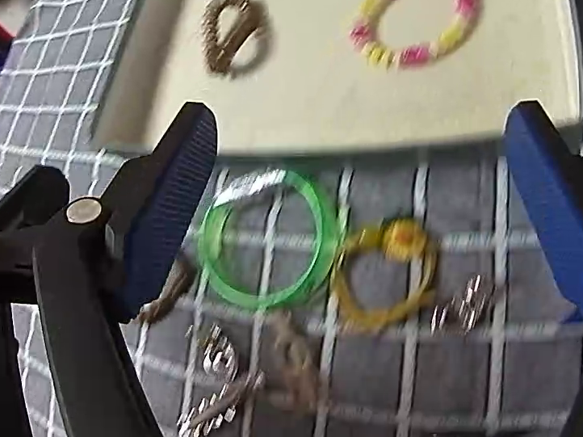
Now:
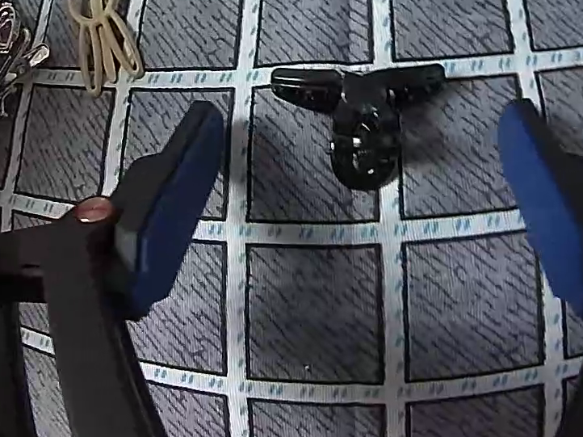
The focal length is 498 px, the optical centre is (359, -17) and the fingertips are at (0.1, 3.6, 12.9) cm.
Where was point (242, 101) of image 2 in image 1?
[402, 431]
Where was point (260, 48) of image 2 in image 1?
[414, 402]
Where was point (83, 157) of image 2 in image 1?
out of view
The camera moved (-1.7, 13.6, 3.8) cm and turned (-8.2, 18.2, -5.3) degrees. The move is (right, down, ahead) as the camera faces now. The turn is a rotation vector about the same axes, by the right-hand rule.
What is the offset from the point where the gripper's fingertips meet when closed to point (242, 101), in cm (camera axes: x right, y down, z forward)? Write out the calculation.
In image 1: (402, 431)
Lens distortion: too large to triangulate
Estimated depth ≈ 13.1 cm
Right of the camera ≈ -3.2 cm
Down from the camera ≈ 3.2 cm
From the fingertips = (right, down, depth) - fingertips = (-3.2, 3.2, 13.1) - (0.1, 3.6, 12.9) = (-3.3, -0.4, 0.2) cm
Between the fingers? maybe
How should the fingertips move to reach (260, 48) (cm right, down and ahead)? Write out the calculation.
In image 1: (414, 402)
Lens distortion: too large to triangulate
Estimated depth ≈ 13.9 cm
Right of the camera = (x - centre x) × depth / focal length = (260 - 359) × 13.9 / 498 = -2.8 cm
Down from the camera = (y - centre y) × depth / focal length = (48 - (-17)) × 13.9 / 498 = 1.8 cm
From the fingertips = (right, down, depth) - fingertips = (-2.8, 1.8, 13.9) - (0.1, 3.6, 12.9) = (-2.9, -1.8, 1.0) cm
Between the fingers? maybe
